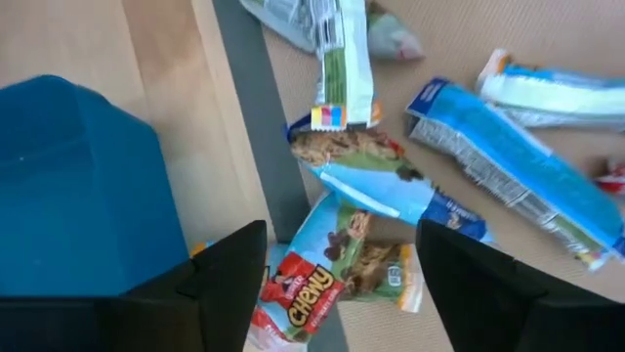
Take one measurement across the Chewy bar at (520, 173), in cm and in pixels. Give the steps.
True span ≈ 3.5 cm
Edges: (501, 200), (541, 145)
Apparent span = √((541 - 501)² + (200 - 145)²) = 68 px
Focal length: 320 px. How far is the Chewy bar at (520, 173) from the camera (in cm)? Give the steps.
Depth = focal length × true span / apparent span = 320 × 3.5 / 68 = 16.5 cm
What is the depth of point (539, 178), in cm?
16.3
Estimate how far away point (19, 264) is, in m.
0.23
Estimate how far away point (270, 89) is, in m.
0.21
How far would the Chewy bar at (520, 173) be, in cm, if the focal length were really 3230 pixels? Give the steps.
Depth = focal length × true span / apparent span = 3230 × 3.5 / 68 = 166.2 cm
